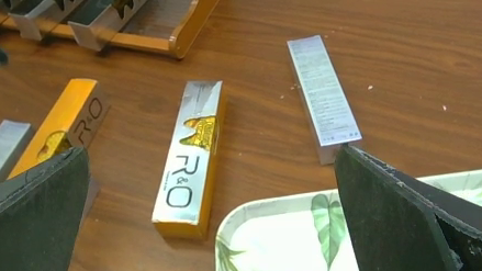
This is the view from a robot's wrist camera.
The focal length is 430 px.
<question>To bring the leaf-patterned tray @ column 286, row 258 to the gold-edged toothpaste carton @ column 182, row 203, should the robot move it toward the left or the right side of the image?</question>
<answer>left</answer>
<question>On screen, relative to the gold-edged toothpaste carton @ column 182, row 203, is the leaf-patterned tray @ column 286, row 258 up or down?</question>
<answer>down</answer>
